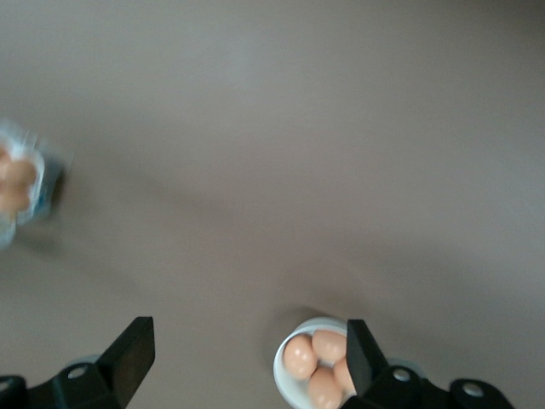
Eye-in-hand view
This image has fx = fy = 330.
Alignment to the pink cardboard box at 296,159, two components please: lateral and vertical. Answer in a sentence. There isn't a pink cardboard box in this view.
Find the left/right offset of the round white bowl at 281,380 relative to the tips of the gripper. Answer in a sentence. The lateral move that lines the hand up with the round white bowl at 281,380 is 2.1 cm to the right.
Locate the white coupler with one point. I can't find the white coupler in this picture.
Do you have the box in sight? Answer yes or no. yes
